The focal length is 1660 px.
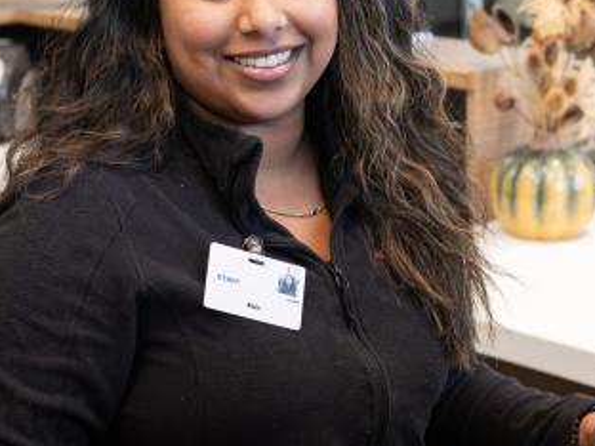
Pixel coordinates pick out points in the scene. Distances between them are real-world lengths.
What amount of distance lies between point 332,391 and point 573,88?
1123mm

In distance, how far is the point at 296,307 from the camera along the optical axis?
4.61 feet

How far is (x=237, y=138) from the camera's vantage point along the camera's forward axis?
1402 mm

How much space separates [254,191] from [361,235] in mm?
138

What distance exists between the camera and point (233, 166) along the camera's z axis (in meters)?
1.40

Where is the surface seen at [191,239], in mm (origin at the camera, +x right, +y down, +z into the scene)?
(-86, 13, 1370)

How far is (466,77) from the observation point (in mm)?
2597

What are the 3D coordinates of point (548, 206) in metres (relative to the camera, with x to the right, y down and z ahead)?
(0.37, -0.02, 2.41)

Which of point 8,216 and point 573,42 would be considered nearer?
point 8,216

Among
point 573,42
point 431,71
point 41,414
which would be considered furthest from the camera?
point 573,42

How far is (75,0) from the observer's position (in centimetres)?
164

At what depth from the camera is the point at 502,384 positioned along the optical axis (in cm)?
160

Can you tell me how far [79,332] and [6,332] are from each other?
5 cm

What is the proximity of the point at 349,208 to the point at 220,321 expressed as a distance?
0.72 ft

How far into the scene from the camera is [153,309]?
1.35 meters

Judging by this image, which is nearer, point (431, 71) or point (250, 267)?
point (250, 267)

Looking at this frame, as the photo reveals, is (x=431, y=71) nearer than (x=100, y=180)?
No

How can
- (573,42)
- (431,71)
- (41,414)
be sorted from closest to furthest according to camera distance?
(41,414)
(431,71)
(573,42)

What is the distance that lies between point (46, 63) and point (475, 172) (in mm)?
1170

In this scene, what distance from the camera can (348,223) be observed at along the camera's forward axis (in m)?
1.52

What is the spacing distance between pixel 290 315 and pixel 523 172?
1.08m

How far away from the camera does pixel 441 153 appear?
1661 millimetres

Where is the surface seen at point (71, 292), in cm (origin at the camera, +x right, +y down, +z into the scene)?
(-17, 5, 129)
